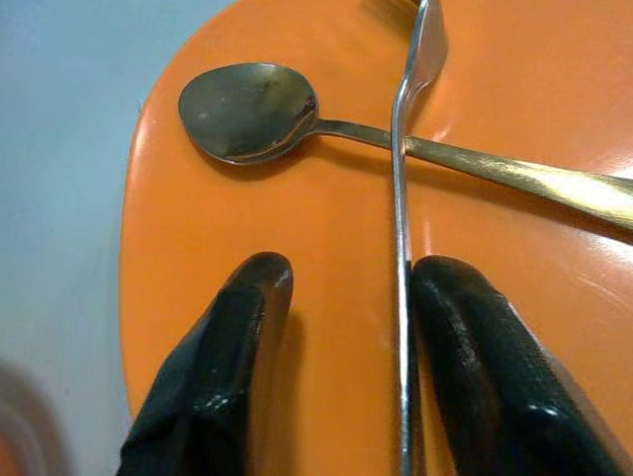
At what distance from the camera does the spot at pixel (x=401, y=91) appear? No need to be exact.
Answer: 130 mm
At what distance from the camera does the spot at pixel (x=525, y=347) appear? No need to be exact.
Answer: 64 mm
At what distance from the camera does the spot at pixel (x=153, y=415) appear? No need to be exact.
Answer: 61 mm
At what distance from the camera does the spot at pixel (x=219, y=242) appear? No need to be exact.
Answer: 133 mm
